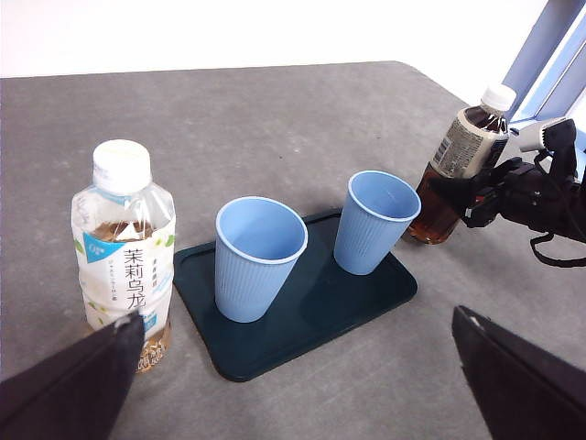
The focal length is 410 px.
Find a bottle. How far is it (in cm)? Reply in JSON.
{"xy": [123, 215], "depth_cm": 25.1}
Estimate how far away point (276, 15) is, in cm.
82.9
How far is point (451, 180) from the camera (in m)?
0.490
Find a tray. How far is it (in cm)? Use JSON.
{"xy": [322, 302], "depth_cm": 46.8}
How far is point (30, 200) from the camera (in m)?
0.474
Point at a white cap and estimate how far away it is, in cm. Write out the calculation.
Position in the image: (121, 159)
Endpoints: (122, 139), (122, 194)
Span in the image = 194 − 139 = 55 px
True span ≈ 3.3 cm
Distance = focal length × true span ÷ span in the image = 410 × 3.3 ÷ 55 = 24.6 cm
